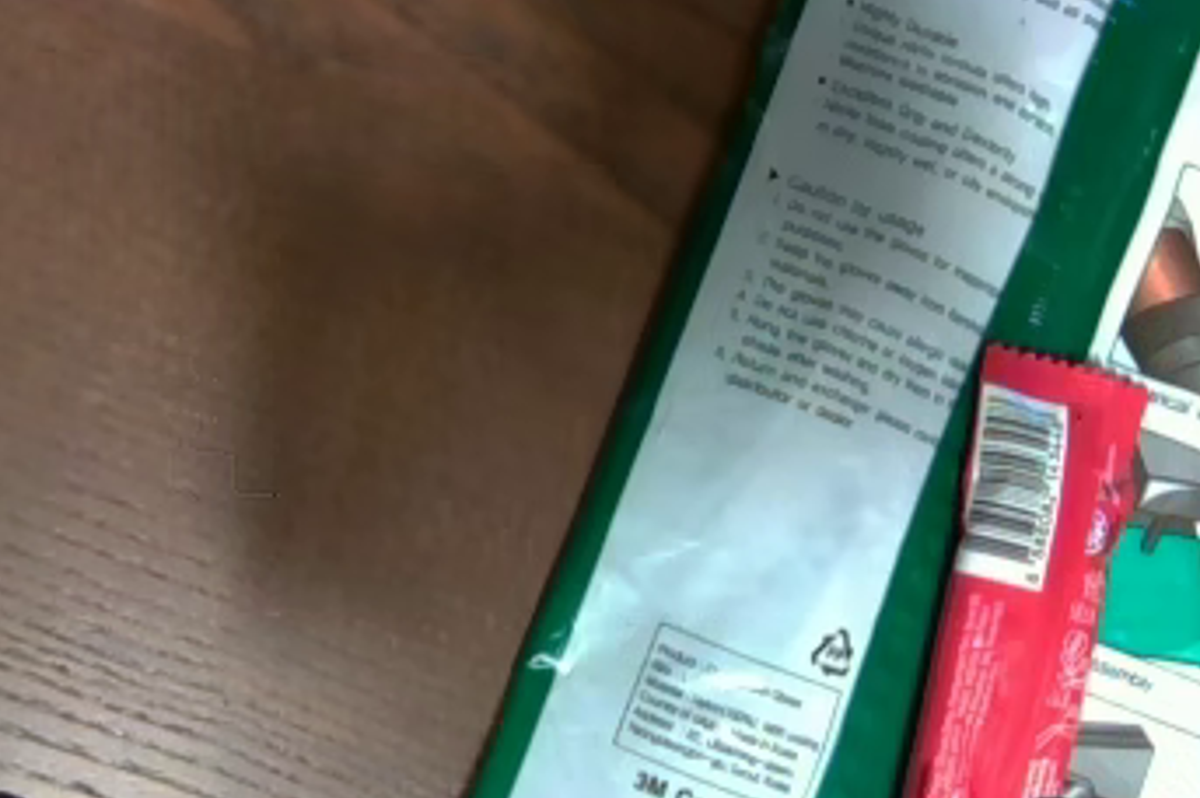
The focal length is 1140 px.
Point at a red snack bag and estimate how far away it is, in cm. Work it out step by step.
Location: (1058, 411)
Endpoints: (924, 716), (1071, 746)
Apparent size = √((1071 − 924)² + (746 − 716)²) = 150 px
Physical size ≈ 2.7 cm
Distance = focal length × physical size / apparent size = 1140 × 2.7 / 150 = 20.5 cm
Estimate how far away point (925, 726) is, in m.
0.191
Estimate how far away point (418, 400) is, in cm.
19.8
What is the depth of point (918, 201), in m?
0.194
